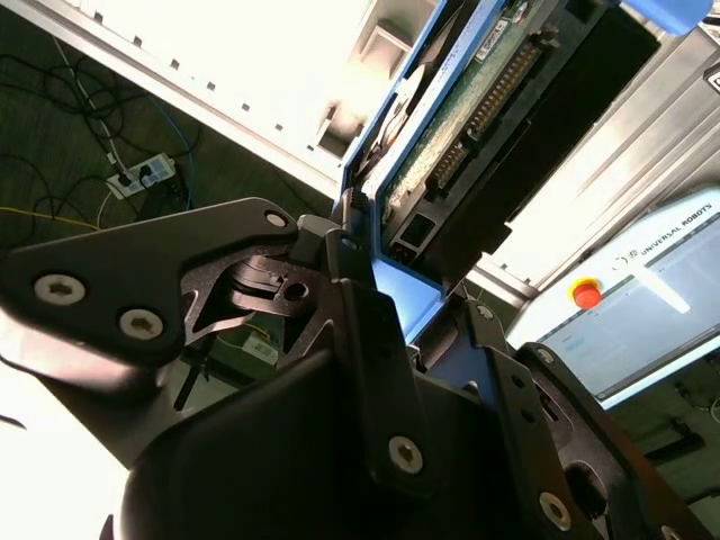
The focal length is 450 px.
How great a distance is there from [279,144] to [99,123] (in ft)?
3.571

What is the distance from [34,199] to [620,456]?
174.1 cm

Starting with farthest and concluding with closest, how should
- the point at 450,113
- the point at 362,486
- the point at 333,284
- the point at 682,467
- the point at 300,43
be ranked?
the point at 682,467 > the point at 300,43 > the point at 450,113 > the point at 333,284 > the point at 362,486

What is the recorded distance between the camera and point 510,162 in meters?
0.115

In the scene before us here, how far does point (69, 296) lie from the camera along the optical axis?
6.6 centimetres

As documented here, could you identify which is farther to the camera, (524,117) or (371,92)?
(371,92)

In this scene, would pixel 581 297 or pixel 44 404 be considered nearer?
pixel 44 404

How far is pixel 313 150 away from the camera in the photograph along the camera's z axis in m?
0.485

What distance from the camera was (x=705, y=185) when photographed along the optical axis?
472mm

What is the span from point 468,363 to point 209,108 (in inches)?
17.57

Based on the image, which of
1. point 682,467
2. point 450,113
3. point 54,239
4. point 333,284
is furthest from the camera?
point 682,467

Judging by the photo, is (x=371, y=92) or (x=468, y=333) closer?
(x=468, y=333)

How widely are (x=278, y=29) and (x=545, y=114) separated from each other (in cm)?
38.7

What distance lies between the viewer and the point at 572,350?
0.578m

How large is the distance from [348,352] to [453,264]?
0.061 meters

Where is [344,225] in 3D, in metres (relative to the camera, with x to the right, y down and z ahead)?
(-0.004, -0.013, 0.138)

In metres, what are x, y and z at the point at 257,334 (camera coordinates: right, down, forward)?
(-0.384, 0.254, 1.688)

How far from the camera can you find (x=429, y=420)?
0.273ft

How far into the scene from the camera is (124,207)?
4.689ft

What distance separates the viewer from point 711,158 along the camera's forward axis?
466 millimetres

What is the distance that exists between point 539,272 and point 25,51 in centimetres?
142.9

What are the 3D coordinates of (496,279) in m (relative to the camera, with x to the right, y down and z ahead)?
(0.175, 0.015, 0.564)

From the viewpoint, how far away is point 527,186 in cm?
11.7
